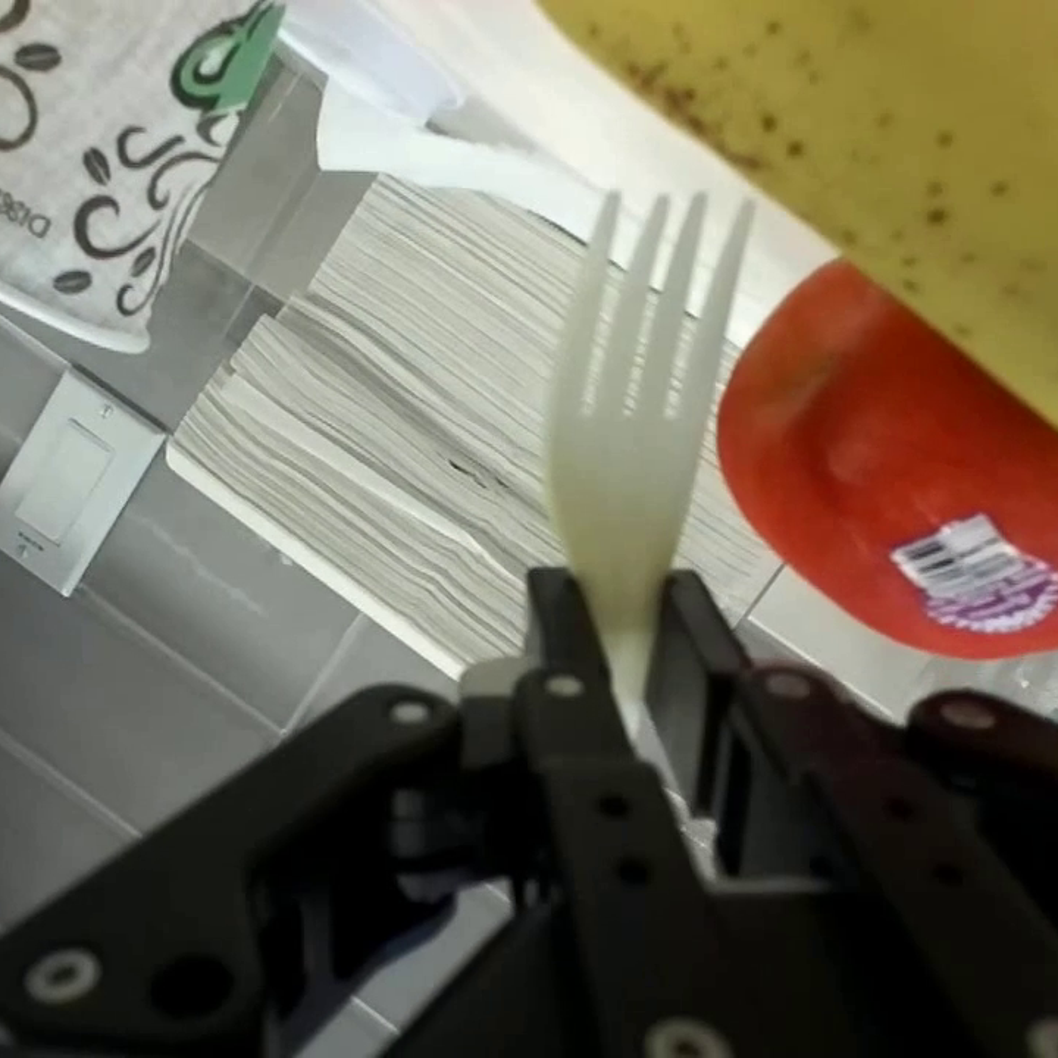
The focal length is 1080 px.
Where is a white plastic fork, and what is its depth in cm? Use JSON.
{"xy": [628, 409], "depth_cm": 16.8}
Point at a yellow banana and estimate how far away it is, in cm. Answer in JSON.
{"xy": [1039, 156], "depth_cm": 10.7}
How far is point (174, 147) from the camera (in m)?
0.236
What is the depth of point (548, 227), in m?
0.470
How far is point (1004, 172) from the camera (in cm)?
10.9
